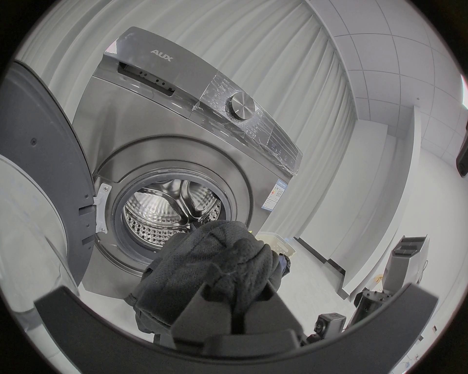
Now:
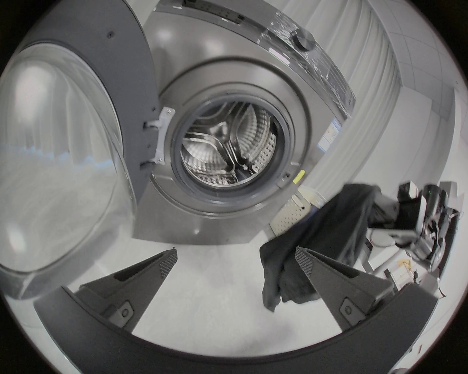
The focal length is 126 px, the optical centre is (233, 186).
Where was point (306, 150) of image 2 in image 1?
[250, 213]
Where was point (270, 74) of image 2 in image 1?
[206, 149]
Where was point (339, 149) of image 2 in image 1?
[297, 189]
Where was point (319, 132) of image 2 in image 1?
[262, 196]
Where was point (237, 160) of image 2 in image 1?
[190, 213]
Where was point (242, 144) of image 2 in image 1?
[195, 197]
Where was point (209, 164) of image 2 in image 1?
[163, 216]
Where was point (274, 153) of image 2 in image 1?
[218, 217]
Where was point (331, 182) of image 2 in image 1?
[293, 219]
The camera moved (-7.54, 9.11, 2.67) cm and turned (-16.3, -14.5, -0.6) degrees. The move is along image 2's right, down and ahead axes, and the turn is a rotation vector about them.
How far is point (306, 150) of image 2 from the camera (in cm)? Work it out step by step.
In image 1: (250, 213)
Lens distortion: too large to triangulate
Depth by eye ≈ 36.1 cm
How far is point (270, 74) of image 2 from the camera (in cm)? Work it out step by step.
In image 1: (206, 149)
Lens distortion: too large to triangulate
Depth by eye ≈ 20.9 cm
